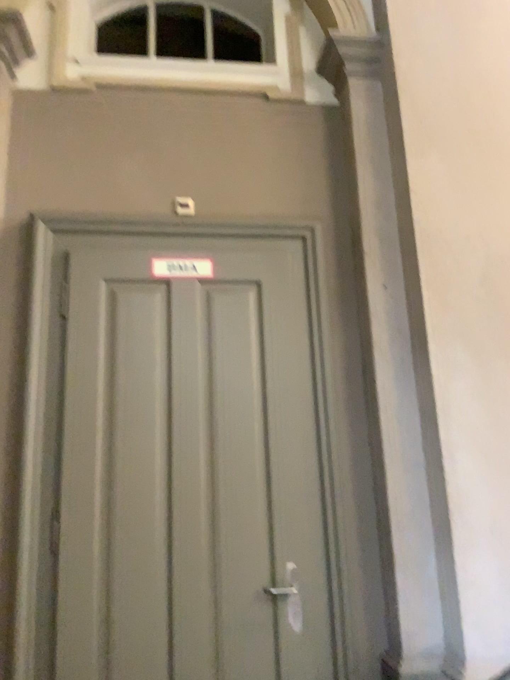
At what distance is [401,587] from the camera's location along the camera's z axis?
2.48 meters

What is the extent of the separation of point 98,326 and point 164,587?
1.14 meters

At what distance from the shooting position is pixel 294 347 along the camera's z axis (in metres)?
2.65

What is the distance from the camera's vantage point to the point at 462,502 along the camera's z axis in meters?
2.34

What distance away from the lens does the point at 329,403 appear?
2.62m

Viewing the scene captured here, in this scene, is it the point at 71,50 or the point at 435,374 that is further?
the point at 71,50

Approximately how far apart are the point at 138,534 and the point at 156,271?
116cm

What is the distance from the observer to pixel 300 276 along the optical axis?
274 centimetres

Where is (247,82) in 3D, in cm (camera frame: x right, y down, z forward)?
(-5, -139, 309)

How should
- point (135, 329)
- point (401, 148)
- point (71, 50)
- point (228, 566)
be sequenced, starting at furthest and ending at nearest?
point (71, 50) → point (401, 148) → point (135, 329) → point (228, 566)

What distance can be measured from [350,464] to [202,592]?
86 centimetres

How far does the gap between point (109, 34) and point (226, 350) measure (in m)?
2.12

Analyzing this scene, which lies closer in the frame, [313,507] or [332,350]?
[313,507]

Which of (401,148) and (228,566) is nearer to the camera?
(228,566)

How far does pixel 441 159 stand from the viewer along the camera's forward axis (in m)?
2.74

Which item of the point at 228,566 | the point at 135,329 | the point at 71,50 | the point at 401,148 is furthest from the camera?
the point at 71,50

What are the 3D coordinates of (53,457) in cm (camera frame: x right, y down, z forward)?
(-86, 50, 240)

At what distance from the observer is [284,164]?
3025 millimetres

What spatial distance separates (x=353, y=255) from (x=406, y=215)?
32cm

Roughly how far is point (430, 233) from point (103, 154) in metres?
1.66

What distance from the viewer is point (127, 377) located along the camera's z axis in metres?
2.53

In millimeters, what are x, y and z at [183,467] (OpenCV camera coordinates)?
(-314, 558, 2459)

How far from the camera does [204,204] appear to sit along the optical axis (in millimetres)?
2885
